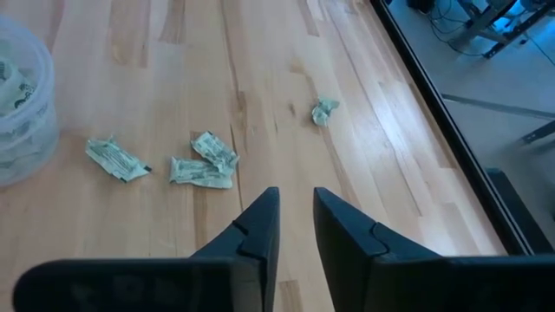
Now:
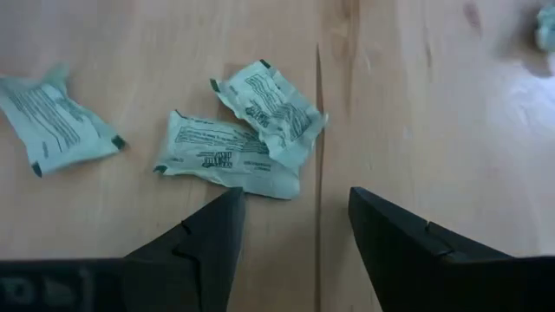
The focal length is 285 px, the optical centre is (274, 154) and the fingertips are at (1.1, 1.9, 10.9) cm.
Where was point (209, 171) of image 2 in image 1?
[195, 180]
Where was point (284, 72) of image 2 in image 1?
[218, 136]
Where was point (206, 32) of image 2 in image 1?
[178, 116]
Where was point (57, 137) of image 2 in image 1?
[122, 167]
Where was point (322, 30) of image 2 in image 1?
[231, 116]
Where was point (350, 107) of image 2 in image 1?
[247, 150]
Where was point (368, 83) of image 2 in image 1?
[253, 139]
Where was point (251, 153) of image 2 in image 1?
[211, 172]
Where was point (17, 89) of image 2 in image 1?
[97, 146]
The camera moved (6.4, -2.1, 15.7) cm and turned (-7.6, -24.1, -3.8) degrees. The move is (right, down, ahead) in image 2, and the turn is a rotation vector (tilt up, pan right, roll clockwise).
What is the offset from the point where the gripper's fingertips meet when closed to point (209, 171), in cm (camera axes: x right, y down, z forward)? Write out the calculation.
In image 1: (195, 180)
Lens distortion: small
Corrected for the turn = (195, 180) rotated by (7.6, 24.1, 3.8) degrees = (317, 140)
Shift in x = 317 − 209 = 108 px
Pixels from centre = 317 − 274 = 43 px
Depth = (focal length × move right − pixels from centre × move ahead) ÷ shift = (285 × 6.4 − 43 × 15.7) ÷ 108 = (1824 − 675.1) ÷ 108 = 1148.9 ÷ 108 = 10.6 cm
Right of the camera = (x − centre x) × depth ÷ focal length = (209 − 274) × 10.6 ÷ 285 = -2.4 cm
Down from the camera = (y − centre y) × depth ÷ focal length = (171 − 154) × 10.6 ÷ 285 = 0.6 cm
From the fingertips = (right, down, depth) − fingertips = (-2.4, 0.6, 10.6) − (1.1, 1.9, 10.9) = (-3.5, -1.3, -0.3) cm
Between the fingers? maybe
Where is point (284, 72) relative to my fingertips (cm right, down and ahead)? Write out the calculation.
In image 1: (218, 136)
Lens distortion: small
Corrected for the turn = (218, 136) rotated by (7.6, 24.1, 3.8) degrees = (343, 97)
Shift in x = 343 − 284 = 59 px
Pixels from centre = 343 − 274 = 69 px
Depth = (focal length × move right − pixels from centre × move ahead) ÷ shift = (285 × 6.4 − 69 × 15.7) ÷ 59 = (1824 − 1083.3) ÷ 59 = 740.7 ÷ 59 = 12.6 cm
Right of the camera = (x − centre x) × depth ÷ focal length = (284 − 274) × 12.6 ÷ 285 = 0.4 cm
Down from the camera = (y − centre y) × depth ÷ focal length = (72 − 154) × 12.6 ÷ 285 = -3.6 cm
From the fingertips = (right, down, depth) − fingertips = (0.4, -3.6, 12.6) − (1.1, 1.9, 10.9) = (-0.7, -5.5, 1.7) cm
Between the fingers? no
